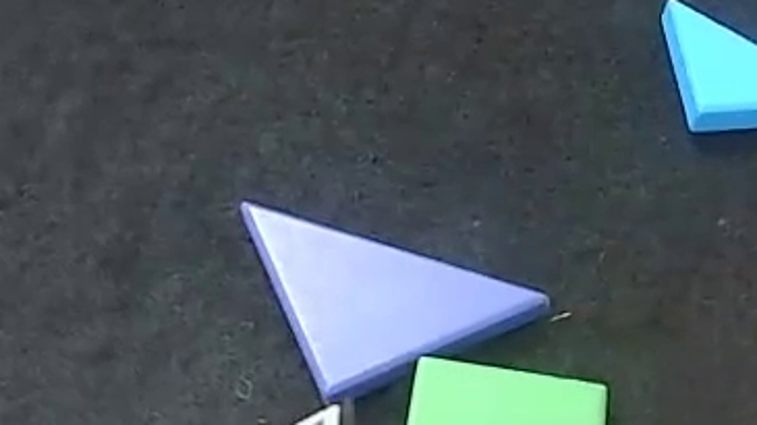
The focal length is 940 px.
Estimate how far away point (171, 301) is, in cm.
19.0
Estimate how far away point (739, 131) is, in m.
0.208
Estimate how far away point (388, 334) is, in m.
0.177
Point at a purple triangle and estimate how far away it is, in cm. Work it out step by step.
Position in the image: (380, 303)
Opposite edges: (352, 396), (398, 248)
Apparent size = √((398 − 352)² + (396 − 248)²) = 155 px
Actual size ≈ 3.1 cm
Distance = focal length × actual size ÷ apparent size = 940 × 3.1 ÷ 155 = 18.8 cm
